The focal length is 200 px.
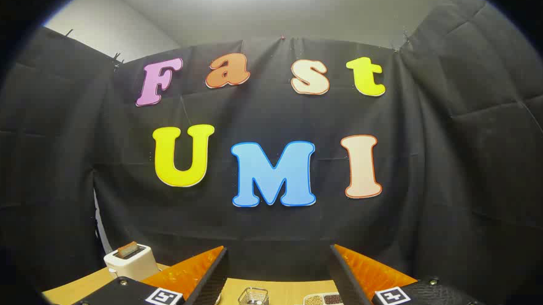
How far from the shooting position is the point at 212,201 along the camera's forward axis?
0.768 metres

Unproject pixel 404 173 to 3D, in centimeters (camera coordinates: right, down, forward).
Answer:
(56.8, 8.8, 72.3)

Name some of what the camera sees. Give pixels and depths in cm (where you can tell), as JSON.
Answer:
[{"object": "white toaster", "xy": [129, 259], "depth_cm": 45.1}, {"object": "small wire basket", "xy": [254, 302]}]

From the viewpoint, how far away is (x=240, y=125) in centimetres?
81.7

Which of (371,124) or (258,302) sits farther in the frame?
(371,124)

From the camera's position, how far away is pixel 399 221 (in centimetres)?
68.9

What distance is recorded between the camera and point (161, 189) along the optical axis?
31.25 inches

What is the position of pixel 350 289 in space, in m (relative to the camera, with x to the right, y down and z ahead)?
(0.044, 0.087, 0.080)

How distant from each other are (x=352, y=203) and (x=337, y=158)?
21.3cm

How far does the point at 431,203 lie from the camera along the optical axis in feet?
1.888

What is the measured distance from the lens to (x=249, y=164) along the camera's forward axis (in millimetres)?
783

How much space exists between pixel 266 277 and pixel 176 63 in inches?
51.14

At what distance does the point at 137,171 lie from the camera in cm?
82.0

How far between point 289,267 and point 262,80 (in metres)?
0.932

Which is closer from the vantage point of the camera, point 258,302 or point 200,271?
point 200,271

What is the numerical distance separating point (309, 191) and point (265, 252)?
0.337 m

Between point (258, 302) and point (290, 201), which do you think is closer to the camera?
point (258, 302)

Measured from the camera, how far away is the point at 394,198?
71.1 centimetres
